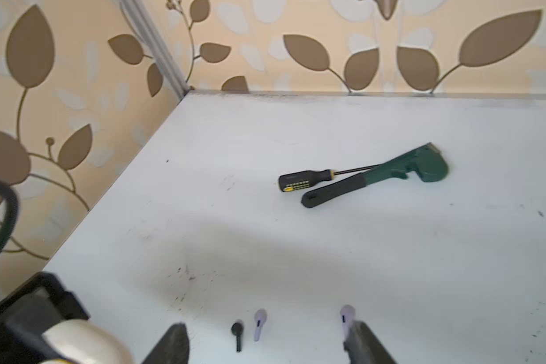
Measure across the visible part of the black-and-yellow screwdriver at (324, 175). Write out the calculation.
True size ~ 16.5 cm
Edge pixels: (279, 184), (376, 166)
Apparent size = sqrt((376 - 279)**2 + (184 - 166)**2) = 99 px
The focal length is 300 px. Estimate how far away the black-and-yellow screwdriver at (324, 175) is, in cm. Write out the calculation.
Distance from the camera = focal length * true size / apparent size = 300 * 16.5 / 99 = 50.0 cm
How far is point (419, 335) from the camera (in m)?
0.34
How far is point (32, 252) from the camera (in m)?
0.64
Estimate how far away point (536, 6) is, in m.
0.43
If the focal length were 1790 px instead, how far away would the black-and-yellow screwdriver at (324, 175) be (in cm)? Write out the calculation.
Distance from the camera = focal length * true size / apparent size = 1790 * 16.5 / 99 = 298.3 cm
